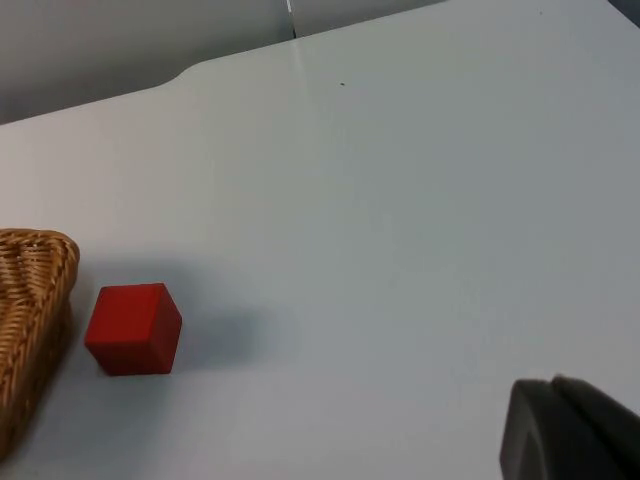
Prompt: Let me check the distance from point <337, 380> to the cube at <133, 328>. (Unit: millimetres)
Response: Approx. 149 millimetres

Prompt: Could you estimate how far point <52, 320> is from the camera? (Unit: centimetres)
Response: Approx. 41 centimetres

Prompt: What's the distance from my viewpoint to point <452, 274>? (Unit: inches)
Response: Approx. 19 inches

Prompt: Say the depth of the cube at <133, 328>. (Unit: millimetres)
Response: Approx. 433 millimetres

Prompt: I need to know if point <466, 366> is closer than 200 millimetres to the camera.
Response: No

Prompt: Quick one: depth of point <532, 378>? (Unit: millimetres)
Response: Approx. 414 millimetres

